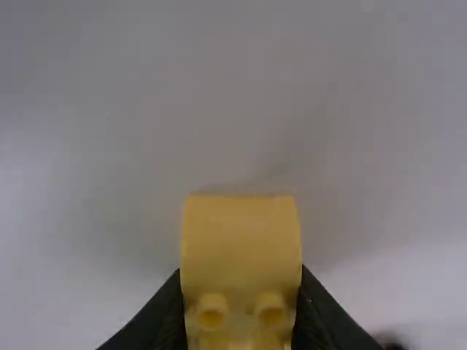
Input: How far would the fingers have to move in a straight line to touch the yellow block located at (241, 244)? (Unit: cm)
Output: 2.8 cm
